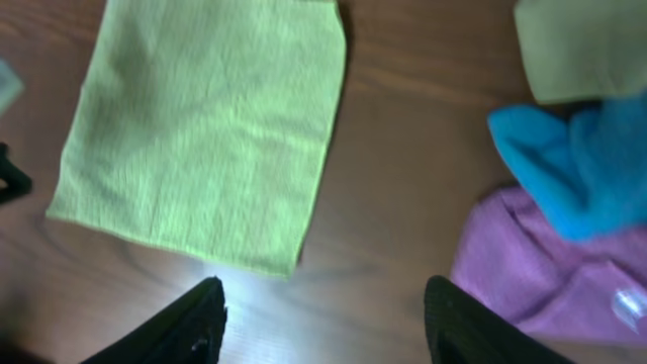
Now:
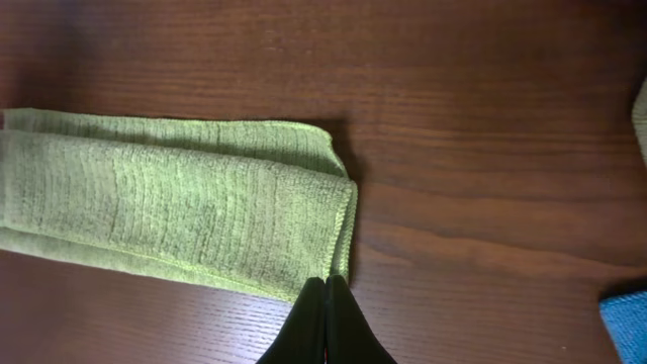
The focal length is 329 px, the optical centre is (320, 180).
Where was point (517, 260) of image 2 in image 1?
[447, 94]
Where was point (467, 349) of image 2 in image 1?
[412, 146]
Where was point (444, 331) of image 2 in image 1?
[400, 135]
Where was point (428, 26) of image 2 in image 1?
out of view
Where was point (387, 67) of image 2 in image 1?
out of view
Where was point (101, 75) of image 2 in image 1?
out of view
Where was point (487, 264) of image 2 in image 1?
[430, 95]
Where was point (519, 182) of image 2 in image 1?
[453, 49]
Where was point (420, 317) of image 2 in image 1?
[386, 127]
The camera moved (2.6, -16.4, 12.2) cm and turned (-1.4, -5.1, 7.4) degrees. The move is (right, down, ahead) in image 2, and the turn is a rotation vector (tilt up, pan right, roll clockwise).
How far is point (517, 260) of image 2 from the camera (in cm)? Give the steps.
In image 1: (447, 94)
Lens distortion: small
Without the rotation = (447, 94) rotated by (1.4, 5.1, -7.4) degrees = (469, 64)
Shift in y = 64 − 260 = -196 px
Pixels from centre = 64 − 180 = -116 px
Depth = (focal length × move down − pixels from centre × move ahead) ÷ shift = (329 × (-16.4) − (-116) × 12.2) ÷ (-196) = (-5395.6 − (-1415.2)) ÷ (-196) = -3980.4 ÷ (-196) = 20.3 cm
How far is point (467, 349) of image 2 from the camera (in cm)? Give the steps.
In image 1: (412, 146)
Lens distortion: small
Without the rotation = (412, 146) rotated by (1.4, 5.1, -7.4) degrees = (439, 123)
Shift in y = 123 − 349 = -226 px
Pixels from centre = 123 − 180 = -57 px
Depth = (focal length × move down − pixels from centre × move ahead) ÷ shift = (329 × (-16.4) − (-57) × 12.2) ÷ (-226) = (-5395.6 − (-695.4)) ÷ (-226) = -4700.2 ÷ (-226) = 20.8 cm
